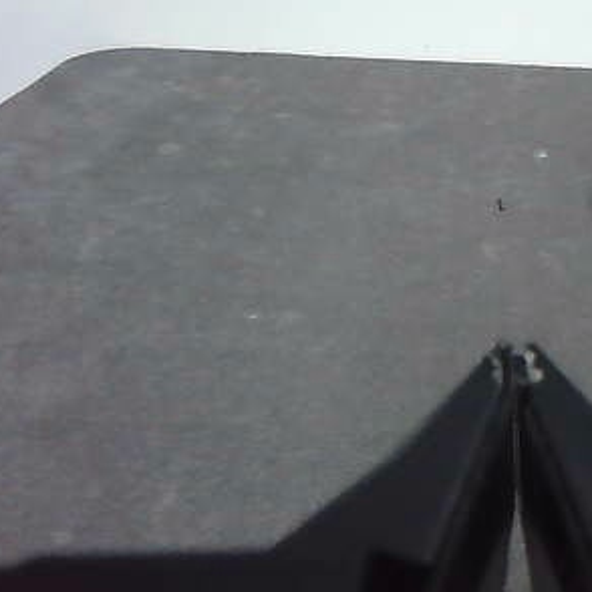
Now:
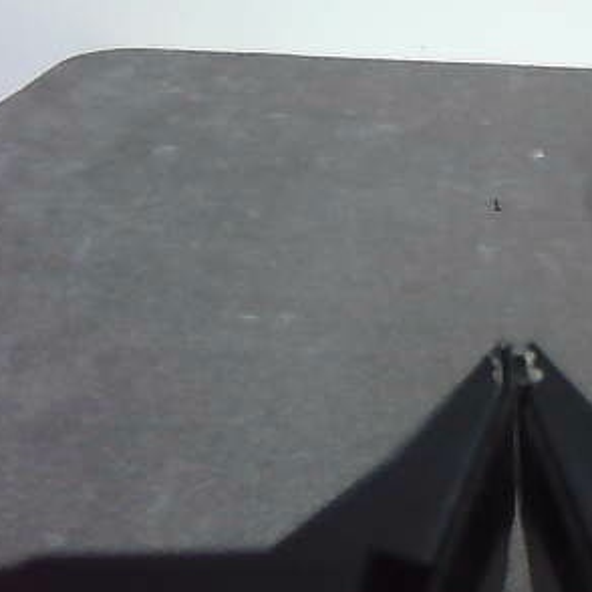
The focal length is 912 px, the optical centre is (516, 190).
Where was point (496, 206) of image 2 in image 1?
[499, 206]
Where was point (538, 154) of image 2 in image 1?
[541, 154]
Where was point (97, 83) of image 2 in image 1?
[101, 83]
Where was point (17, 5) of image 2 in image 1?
[21, 4]
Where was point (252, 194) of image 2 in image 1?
[256, 193]
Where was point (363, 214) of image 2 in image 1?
[367, 213]
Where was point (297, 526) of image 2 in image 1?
[301, 524]
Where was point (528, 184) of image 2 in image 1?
[531, 184]
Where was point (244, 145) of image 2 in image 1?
[248, 145]
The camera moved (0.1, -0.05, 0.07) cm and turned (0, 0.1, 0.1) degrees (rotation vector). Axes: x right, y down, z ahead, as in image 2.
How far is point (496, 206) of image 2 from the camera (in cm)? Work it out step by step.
Match in image 1: (499, 206)
Lens distortion: small
With the camera's turn undone = (499, 206) rotated by (0, -0.1, -0.1) degrees = (497, 206)
Disparity in x = 497 − 496 = 1 px, too small to triangulate
Depth by eye ≈ 52.2 cm
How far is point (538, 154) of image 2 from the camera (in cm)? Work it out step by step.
Match in image 1: (541, 154)
Lens distortion: small
With the camera's turn undone = (541, 154) rotated by (0, -0.1, -0.1) degrees = (539, 154)
Disparity in x = 539 − 538 = 1 px, too small to triangulate
Depth by eye ≈ 59.6 cm
